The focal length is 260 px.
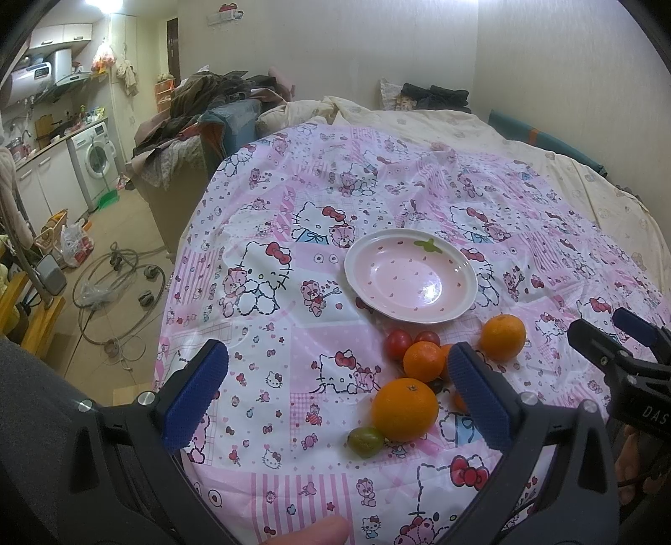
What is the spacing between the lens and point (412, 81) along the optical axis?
136.4 cm

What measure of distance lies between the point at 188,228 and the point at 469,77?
204.1 cm

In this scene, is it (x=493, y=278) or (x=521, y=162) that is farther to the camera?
(x=521, y=162)

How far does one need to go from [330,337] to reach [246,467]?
0.169 meters

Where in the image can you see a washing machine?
(94, 159)

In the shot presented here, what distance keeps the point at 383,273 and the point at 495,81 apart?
180.0 centimetres

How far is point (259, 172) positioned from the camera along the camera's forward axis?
0.528 m

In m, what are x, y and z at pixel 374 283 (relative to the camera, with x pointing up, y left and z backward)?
(-0.021, -0.054, -0.370)

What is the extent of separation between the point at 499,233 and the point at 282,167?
0.509 m

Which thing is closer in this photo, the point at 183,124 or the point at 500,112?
the point at 183,124

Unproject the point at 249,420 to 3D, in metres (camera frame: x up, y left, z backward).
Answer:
(-0.140, 0.081, -0.200)

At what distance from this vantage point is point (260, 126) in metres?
0.778

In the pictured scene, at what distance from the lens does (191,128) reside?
25.26 inches

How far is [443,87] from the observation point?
1380mm

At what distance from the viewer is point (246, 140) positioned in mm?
586

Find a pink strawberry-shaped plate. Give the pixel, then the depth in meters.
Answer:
(369, 268), 0.390 meters

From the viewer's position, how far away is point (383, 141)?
79.1 cm

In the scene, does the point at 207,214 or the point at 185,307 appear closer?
the point at 185,307

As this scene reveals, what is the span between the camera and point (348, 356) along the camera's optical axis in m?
0.270

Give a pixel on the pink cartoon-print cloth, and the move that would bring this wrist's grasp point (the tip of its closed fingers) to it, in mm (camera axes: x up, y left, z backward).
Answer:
(293, 335), offset (-39, 48, -147)

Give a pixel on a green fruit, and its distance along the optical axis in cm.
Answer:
(365, 441), 18.6 cm
